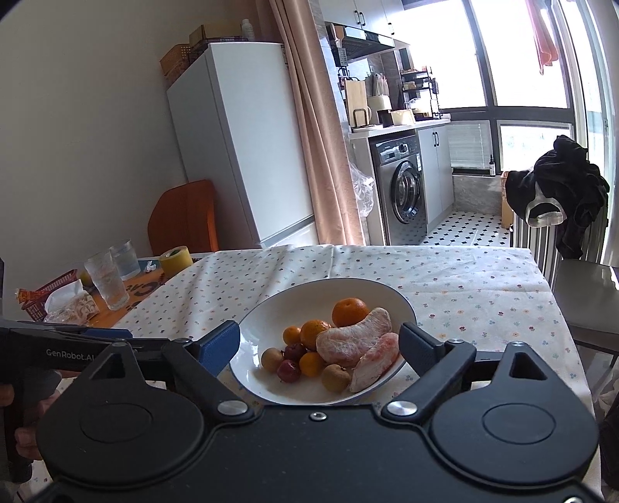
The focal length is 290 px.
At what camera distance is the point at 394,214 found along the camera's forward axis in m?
1.845

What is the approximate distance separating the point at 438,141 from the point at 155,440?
266.0 centimetres

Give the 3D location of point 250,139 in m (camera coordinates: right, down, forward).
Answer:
(-0.271, -0.464, 1.066)

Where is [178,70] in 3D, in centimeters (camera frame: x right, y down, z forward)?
(-67.7, -89.8, 106.6)

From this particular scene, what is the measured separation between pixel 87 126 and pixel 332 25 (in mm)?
1487

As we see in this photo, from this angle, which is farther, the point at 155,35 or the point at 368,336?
the point at 155,35

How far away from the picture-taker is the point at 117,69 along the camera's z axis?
0.977m

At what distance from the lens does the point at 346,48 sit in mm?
1707

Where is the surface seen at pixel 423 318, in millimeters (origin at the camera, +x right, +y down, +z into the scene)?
(131, 78, 337)

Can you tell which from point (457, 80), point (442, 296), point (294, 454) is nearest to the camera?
point (294, 454)

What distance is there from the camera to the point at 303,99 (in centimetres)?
118.0

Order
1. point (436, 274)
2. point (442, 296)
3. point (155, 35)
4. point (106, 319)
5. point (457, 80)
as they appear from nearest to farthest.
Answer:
point (442, 296) → point (436, 274) → point (106, 319) → point (155, 35) → point (457, 80)

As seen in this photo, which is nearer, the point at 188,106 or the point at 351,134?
the point at 188,106

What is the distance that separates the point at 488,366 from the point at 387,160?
1.791m

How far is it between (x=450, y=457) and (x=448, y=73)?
3038mm

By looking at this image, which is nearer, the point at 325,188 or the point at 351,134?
the point at 325,188

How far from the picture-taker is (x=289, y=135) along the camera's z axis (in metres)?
1.202

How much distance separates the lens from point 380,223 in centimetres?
178.1

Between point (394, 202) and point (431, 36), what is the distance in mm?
1912

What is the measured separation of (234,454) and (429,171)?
2.405 m

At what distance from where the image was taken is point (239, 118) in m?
1.012

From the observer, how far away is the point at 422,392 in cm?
6.2

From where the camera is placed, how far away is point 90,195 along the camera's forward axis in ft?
3.412
